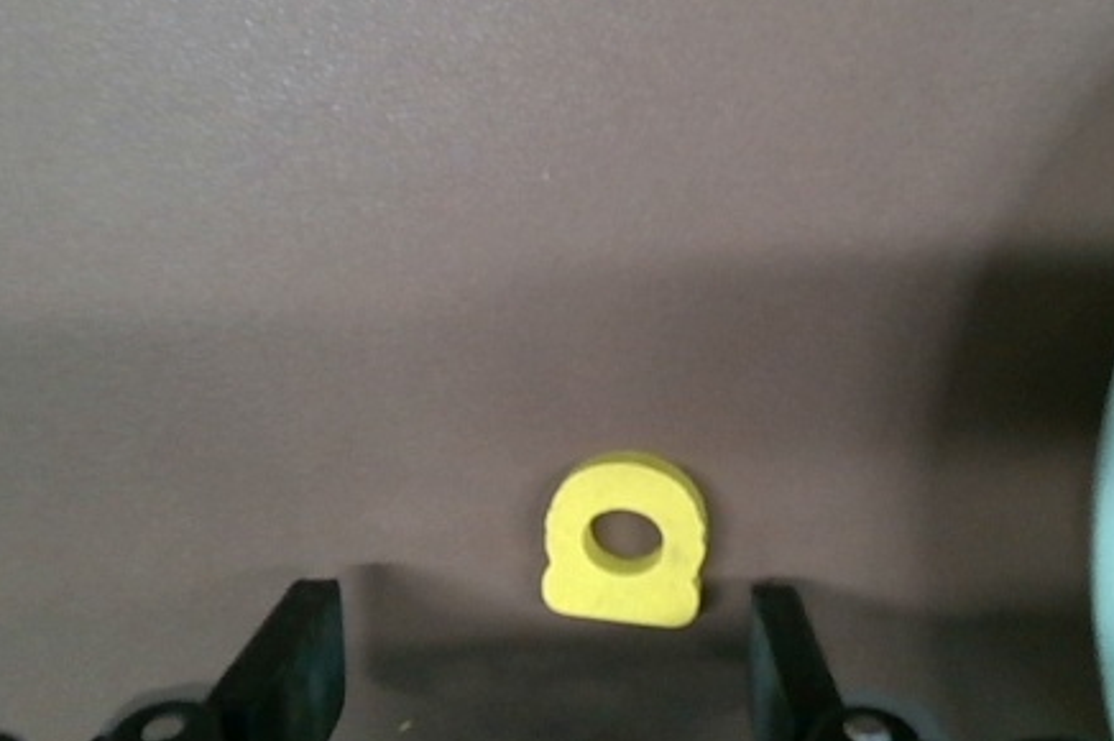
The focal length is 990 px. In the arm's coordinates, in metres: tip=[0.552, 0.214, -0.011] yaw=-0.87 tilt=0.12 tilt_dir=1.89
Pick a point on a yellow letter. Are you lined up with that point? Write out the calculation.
Yellow letter: at (622, 548)
Where the gripper would land: (552, 632)
Error right in the image ≈ 0.013 m
Error up in the image ≈ 0.017 m
Image right, in the arm's axes = (cos(yaw), sin(yaw)) = (cos(-0.87), sin(-0.87)) = (0.645, -0.764)
Image up, in the arm's axes = (-sin(yaw), cos(yaw)) = (0.764, 0.645)
Move = error right · image right + error up · image up = 0.013 · (0.645, -0.764) + 0.017 · (0.764, 0.645) = (0.021, 0.001) m
Target = tip + move = (0.552, 0.214) + (0.021, 0.001) = (0.573, 0.215) m
Distance to move = √(0.021² + 0.001²) = 0.021 m
Lined up (within 0.02 m)? 0.021 ≥ 0.02, so no
